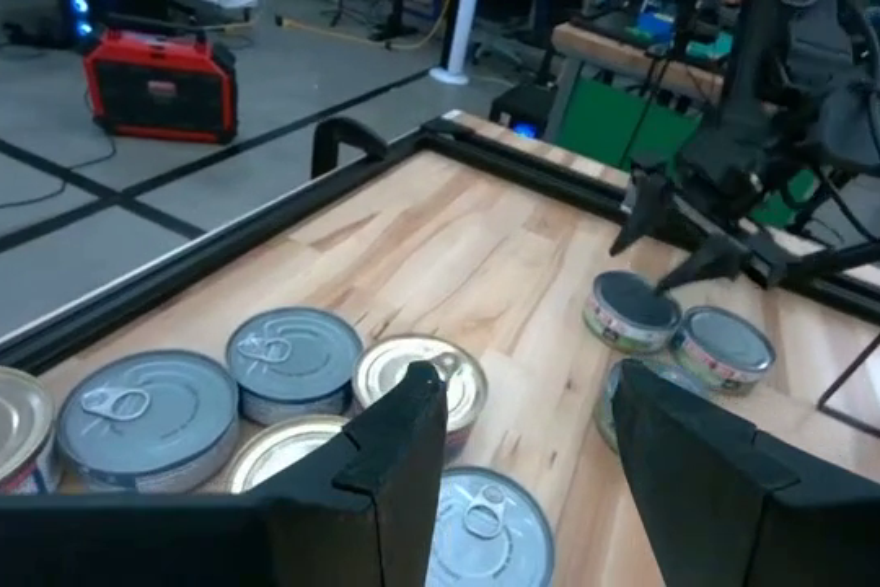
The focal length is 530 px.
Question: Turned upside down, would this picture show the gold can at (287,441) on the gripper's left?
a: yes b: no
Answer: b

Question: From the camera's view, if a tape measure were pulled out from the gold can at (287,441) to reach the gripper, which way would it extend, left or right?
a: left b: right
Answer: b

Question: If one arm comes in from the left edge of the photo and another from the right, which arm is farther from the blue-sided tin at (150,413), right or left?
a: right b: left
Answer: a

